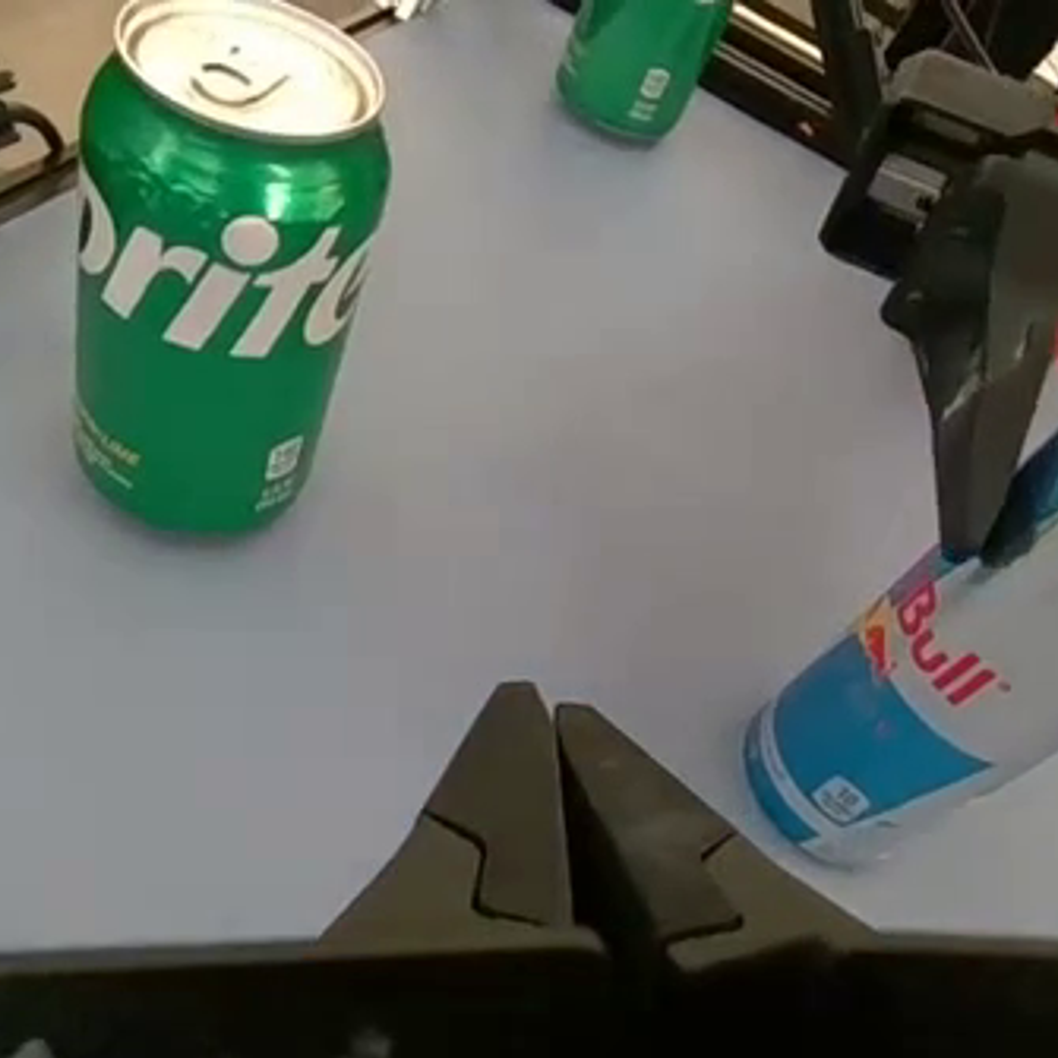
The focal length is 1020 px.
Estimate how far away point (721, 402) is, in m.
0.40
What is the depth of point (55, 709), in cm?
24.2
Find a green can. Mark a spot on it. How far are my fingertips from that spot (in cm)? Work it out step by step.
Where the fingertips would meet: pixel (557, 750), depth ≈ 10.9 cm
Green can: pixel (235, 178), depth ≈ 19.7 cm
Ahead = object depth - fingertip depth = 19.7 - 10.9 = 8.8 cm
Right of the fingertips ≈ -5.4 cm
Down from the fingertips ≈ -9.6 cm
Total distance = sqrt(ahead^2 + right^2 + down^2) = sqrt(8.8^2 + (-5.4)^2 + (-9.6)^2) = 14.1 cm
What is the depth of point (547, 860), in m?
0.07
